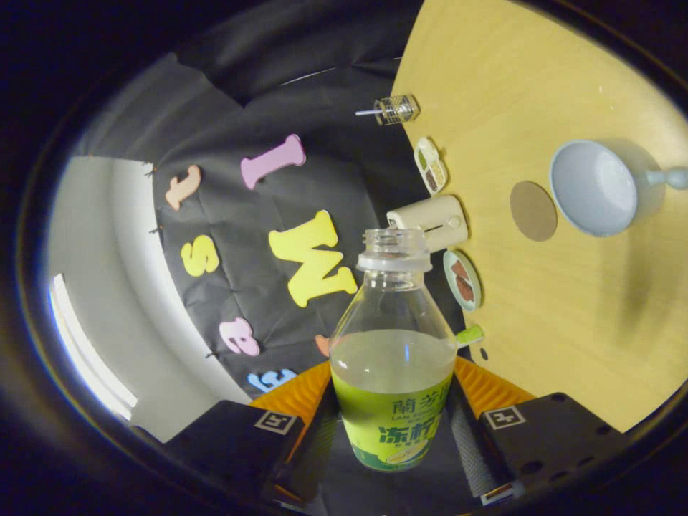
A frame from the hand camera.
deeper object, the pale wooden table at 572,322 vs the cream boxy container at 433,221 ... the cream boxy container
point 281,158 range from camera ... 82 centimeters
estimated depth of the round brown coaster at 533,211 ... 28 centimeters
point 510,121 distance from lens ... 23 centimeters
